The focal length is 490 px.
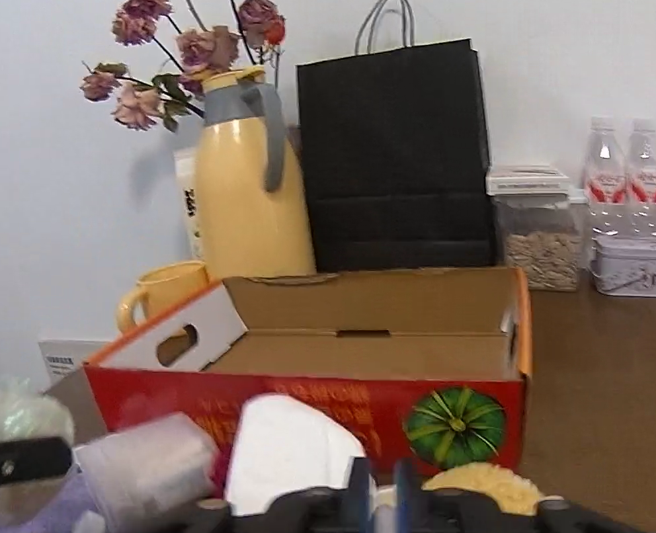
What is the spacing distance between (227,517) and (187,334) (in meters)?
0.419

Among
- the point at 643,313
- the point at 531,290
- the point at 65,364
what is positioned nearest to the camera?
the point at 643,313

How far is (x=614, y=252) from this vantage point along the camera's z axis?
528mm

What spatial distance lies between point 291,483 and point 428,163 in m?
0.477

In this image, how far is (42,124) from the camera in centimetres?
103.9

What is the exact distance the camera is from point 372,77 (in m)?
0.629

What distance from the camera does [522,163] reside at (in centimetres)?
67.7

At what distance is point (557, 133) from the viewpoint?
2.113ft

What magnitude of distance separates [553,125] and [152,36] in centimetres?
61.5

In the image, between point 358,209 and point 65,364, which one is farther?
point 65,364

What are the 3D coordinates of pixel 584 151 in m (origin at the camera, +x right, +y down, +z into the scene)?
(0.363, -0.182, 0.634)

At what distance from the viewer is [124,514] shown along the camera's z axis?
242 mm

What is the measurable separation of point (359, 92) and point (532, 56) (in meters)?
0.259

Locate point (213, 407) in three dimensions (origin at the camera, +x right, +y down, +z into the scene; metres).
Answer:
(-0.079, 0.092, 0.315)

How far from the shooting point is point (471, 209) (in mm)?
607

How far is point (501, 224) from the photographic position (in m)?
0.596

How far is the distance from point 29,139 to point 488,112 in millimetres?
1074

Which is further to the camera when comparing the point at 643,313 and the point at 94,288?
the point at 94,288

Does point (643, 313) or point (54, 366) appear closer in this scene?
point (643, 313)

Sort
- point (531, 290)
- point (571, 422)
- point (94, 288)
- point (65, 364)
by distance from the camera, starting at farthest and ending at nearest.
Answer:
point (65, 364)
point (94, 288)
point (531, 290)
point (571, 422)

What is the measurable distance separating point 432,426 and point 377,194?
0.441 meters

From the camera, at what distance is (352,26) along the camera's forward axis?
0.720 metres

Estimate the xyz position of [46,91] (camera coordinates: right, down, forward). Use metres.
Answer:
(-0.687, -0.452, 1.007)
